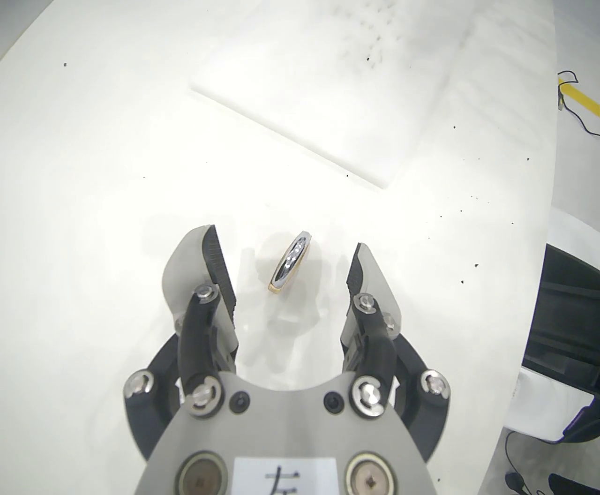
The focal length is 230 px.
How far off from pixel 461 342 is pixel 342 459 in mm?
184

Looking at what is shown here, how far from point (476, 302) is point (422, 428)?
17.2 cm

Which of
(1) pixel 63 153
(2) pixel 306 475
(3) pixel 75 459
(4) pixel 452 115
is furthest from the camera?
(4) pixel 452 115

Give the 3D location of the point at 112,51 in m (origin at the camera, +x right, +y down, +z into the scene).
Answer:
(-0.175, -0.190, 0.197)

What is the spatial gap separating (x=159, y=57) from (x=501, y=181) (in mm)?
346

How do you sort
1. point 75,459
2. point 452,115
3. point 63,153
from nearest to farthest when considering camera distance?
1. point 75,459
2. point 63,153
3. point 452,115

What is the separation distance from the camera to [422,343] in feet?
0.58

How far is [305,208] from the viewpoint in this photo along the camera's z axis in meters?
0.18

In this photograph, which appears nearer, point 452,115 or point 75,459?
point 75,459

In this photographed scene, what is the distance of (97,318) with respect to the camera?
0.16 m

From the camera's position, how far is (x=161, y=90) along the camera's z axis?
192mm

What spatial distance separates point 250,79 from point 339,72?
0.08m

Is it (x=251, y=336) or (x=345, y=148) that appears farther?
(x=345, y=148)

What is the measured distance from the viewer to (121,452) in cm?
15.0

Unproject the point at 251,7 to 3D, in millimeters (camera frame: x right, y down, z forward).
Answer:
(-41, -246, 213)

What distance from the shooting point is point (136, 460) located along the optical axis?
15.0cm

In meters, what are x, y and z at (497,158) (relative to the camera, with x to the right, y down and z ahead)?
(0.201, -0.087, 0.207)

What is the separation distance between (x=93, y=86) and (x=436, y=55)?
338 millimetres

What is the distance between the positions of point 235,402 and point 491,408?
0.23 m

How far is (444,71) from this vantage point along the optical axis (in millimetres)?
214

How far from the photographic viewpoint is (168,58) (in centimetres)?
19.8

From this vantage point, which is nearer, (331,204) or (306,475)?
(306,475)

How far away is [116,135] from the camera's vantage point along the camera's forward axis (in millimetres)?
184
